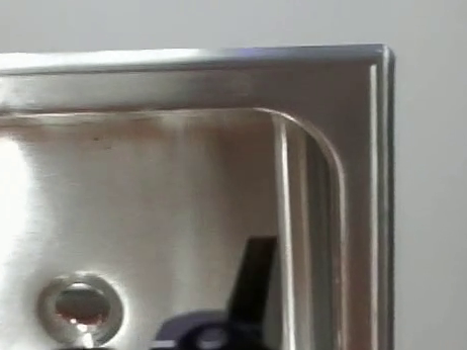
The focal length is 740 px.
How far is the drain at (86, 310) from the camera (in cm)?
58.3
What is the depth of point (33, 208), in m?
0.56
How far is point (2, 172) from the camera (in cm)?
54.6
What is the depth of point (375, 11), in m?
0.41
